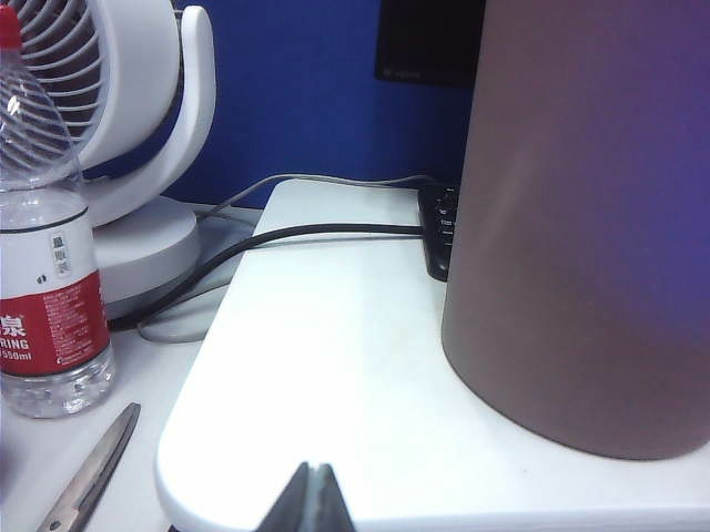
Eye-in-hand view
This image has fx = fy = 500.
Between pixel (x=302, y=369) and pixel (x=434, y=23), the greater distance from the camera belongs to pixel (x=434, y=23).
Of the two, pixel (x=578, y=368) and pixel (x=584, y=98), the farther is pixel (x=578, y=368).
Measured from the camera, pixel (x=455, y=203) sits behind the white fan located at (x=121, y=123) by 17.4cm.
Pixel (x=485, y=26) lies at roughly 23.6cm from the camera.
From where the picture was taken, pixel (x=657, y=29) is about 16.9cm away.
